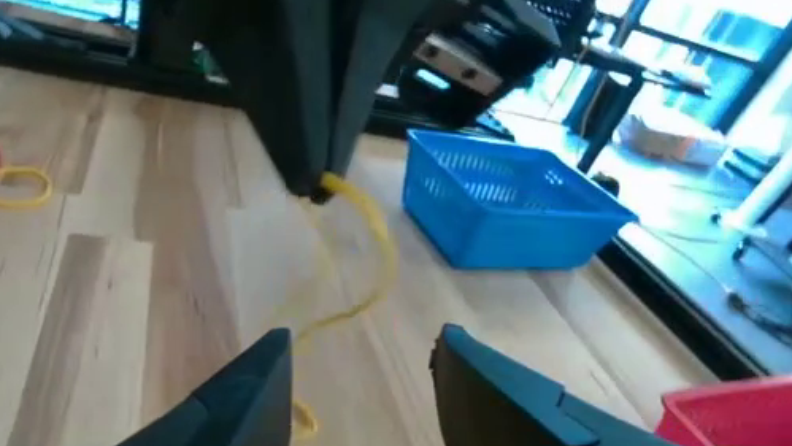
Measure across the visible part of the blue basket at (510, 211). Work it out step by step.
Real span ~ 16.6 cm
Edges: (403, 194), (633, 220)
Apparent span = sqrt((633 - 403)**2 + (220 - 194)**2) = 231 px
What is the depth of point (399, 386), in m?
0.255
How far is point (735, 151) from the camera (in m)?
3.719
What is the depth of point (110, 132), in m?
0.382
